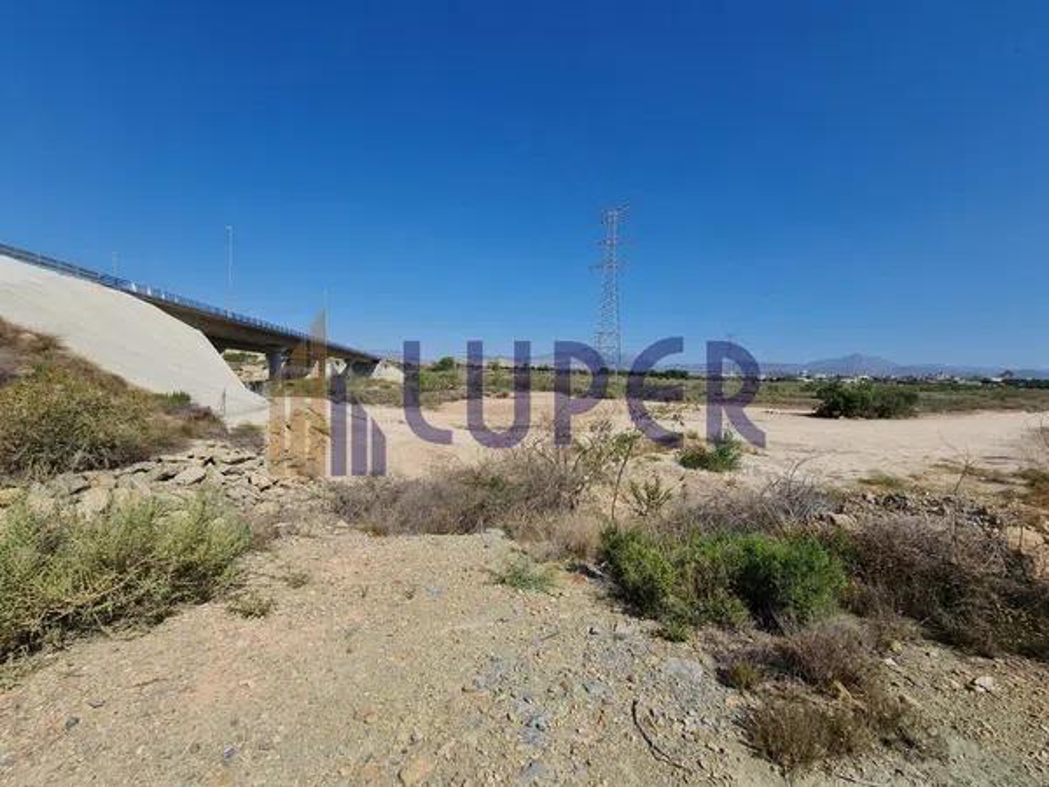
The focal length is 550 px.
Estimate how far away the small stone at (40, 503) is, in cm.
625.2
